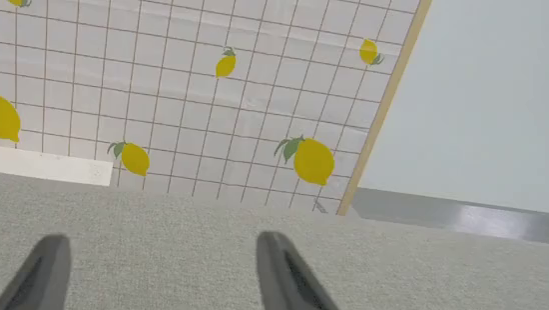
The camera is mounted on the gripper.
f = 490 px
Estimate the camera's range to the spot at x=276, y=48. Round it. Somewhere near 87 centimeters.
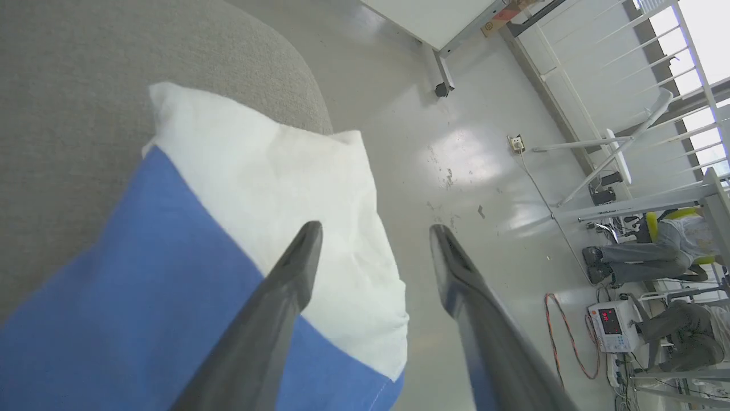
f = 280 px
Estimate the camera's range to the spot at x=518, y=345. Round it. Somewhere near 6 centimeters.
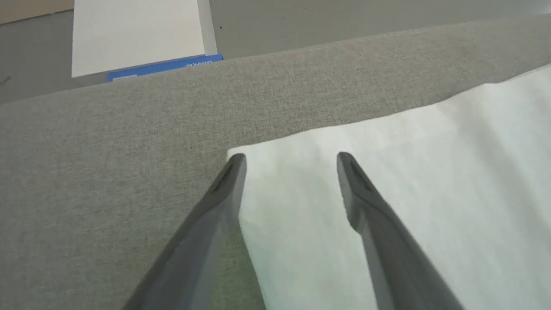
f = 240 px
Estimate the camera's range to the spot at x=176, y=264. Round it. Somewhere near 6 centimeters.
